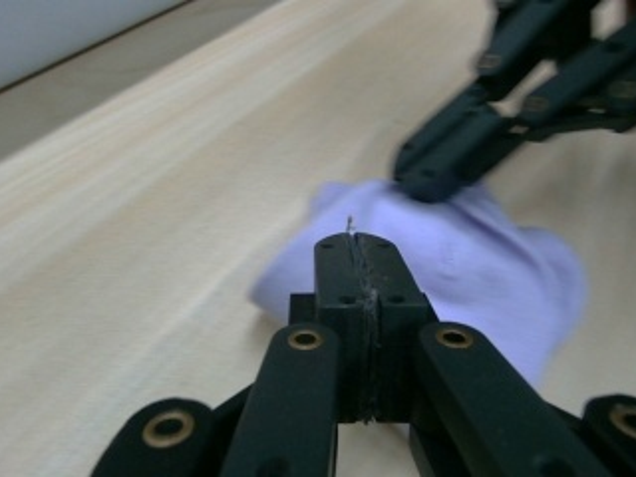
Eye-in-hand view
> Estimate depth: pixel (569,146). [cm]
Approximately 22.1 cm.
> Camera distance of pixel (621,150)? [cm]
Approximately 22.7 cm.
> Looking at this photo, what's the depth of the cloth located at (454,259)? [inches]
Approximately 5.1 in.
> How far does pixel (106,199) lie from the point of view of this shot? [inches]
Approximately 6.1 in.
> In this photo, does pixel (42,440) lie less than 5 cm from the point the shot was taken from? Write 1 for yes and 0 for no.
0
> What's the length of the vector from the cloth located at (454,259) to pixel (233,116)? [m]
Approximately 0.116 m.
